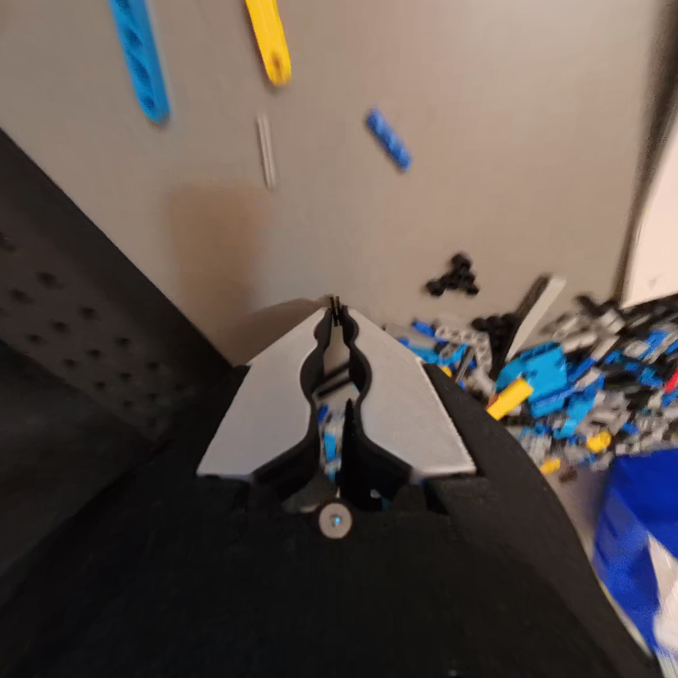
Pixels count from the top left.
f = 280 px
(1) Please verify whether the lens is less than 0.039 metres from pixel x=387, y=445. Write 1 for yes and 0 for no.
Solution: 0
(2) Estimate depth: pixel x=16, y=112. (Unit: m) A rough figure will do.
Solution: approx. 0.11 metres
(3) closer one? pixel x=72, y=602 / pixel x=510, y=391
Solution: pixel x=72, y=602
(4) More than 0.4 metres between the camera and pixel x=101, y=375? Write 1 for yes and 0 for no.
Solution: 0
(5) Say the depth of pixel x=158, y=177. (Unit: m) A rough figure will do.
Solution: approx. 0.13 metres
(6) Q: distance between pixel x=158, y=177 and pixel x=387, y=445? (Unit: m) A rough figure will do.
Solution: approx. 0.14 metres
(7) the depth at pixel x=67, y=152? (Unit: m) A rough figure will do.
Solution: approx. 0.12 metres
